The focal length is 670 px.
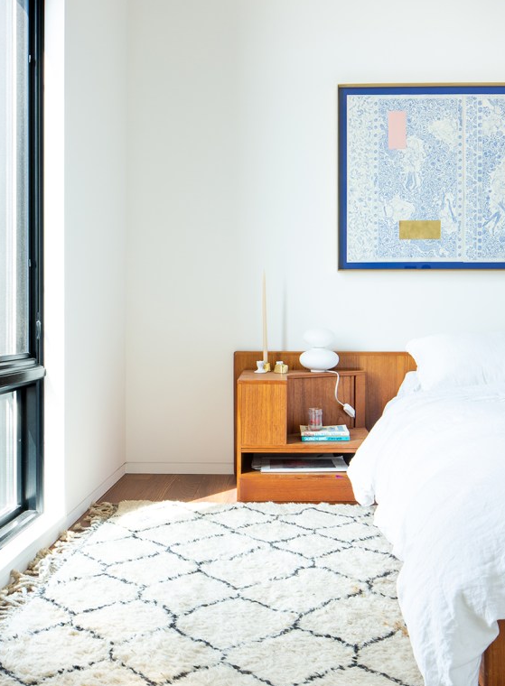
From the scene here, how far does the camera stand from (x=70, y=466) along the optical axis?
2.71 meters

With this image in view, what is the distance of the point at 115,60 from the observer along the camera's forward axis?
3.29m

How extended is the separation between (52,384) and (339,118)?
202 centimetres

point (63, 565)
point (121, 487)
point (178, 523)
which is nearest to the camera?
point (63, 565)

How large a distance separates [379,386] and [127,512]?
4.67 ft

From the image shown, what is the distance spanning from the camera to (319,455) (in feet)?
11.0

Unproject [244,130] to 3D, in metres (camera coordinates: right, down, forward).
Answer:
(-0.04, -1.13, 3.54)

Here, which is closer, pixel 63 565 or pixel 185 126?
pixel 63 565

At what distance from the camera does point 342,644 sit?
1769mm

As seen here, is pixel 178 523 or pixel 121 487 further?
pixel 121 487

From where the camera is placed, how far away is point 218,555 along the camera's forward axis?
2.41 m

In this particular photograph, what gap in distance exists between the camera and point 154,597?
2.06m

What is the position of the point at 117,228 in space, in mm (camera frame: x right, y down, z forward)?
(-681, -579, 3389)

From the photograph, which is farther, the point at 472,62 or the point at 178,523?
the point at 472,62

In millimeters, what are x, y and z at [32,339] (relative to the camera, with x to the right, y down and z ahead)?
(-833, -13, 2558)

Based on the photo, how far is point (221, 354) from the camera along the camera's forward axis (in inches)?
141

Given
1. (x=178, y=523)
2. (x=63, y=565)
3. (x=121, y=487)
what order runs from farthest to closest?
1. (x=121, y=487)
2. (x=178, y=523)
3. (x=63, y=565)

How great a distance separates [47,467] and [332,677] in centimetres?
144

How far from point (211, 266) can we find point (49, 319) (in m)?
1.17

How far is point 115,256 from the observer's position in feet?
11.0

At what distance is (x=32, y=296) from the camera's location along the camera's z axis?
8.36 feet

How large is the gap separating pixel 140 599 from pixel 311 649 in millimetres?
566

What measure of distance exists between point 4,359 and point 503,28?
3.00m
